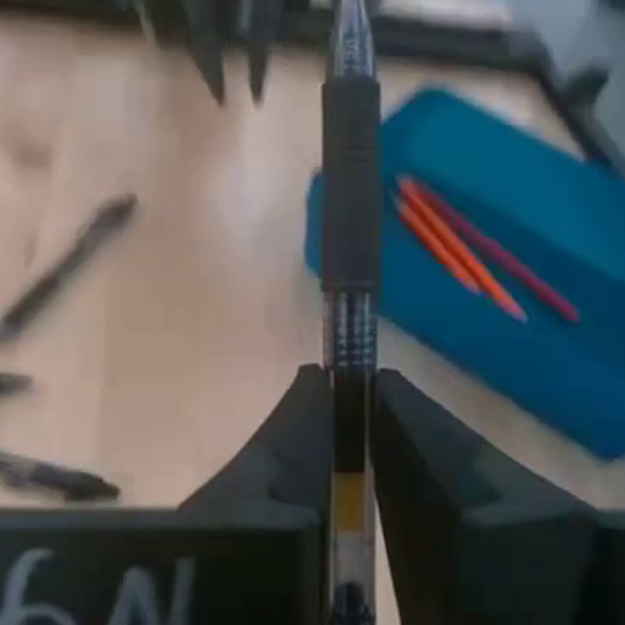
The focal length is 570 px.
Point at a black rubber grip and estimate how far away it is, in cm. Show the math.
Pixel: (349, 92)
Endpoints: (350, 289), (353, 77)
Span in pixels = sqrt((353 - 350)^2 + (289 - 77)^2) = 212 px
True span ≈ 3.4 cm
Depth = focal length * true span / span in pixels = 570 * 3.4 / 212 = 9.1 cm
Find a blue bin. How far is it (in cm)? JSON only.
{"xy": [542, 205], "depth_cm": 44.2}
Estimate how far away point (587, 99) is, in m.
0.584
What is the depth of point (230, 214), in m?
0.403
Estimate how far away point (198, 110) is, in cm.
47.1
